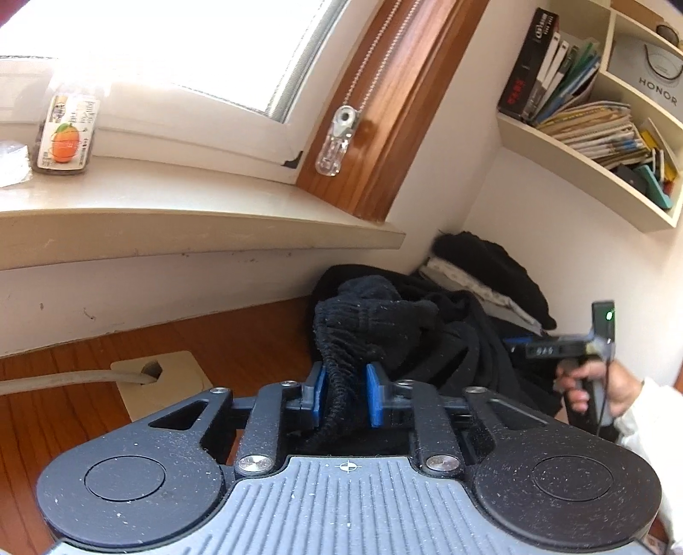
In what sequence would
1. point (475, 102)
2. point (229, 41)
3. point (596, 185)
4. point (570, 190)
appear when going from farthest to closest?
point (570, 190), point (596, 185), point (475, 102), point (229, 41)

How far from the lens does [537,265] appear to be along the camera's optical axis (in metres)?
0.867

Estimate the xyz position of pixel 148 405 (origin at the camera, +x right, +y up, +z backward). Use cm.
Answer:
(-12.7, -7.2, -16.6)

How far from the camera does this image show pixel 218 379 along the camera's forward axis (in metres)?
0.221

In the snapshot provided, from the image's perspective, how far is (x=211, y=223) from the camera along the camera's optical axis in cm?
18.5

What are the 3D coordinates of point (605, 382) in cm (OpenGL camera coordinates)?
(38.7, -13.7, -35.6)

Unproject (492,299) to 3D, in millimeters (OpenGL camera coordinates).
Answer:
(333, -17, -691)

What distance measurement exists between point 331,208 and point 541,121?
0.641 metres

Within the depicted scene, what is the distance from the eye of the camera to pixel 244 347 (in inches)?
10.61

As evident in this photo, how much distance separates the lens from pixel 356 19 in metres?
0.311

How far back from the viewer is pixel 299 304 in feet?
1.257

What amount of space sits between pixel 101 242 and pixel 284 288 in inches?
9.66

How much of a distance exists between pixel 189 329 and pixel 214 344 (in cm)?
2.7

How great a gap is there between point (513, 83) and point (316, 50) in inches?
21.94

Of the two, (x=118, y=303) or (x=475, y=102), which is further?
(x=475, y=102)

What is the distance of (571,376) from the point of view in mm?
387

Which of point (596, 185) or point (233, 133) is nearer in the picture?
point (233, 133)

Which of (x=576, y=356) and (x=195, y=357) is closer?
(x=195, y=357)

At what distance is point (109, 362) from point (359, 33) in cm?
46.4

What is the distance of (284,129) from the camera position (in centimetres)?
35.3

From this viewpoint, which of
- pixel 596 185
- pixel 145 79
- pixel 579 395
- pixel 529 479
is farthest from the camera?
pixel 596 185

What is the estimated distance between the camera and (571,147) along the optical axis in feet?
1.936

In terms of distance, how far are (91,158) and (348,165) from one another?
11.52 inches
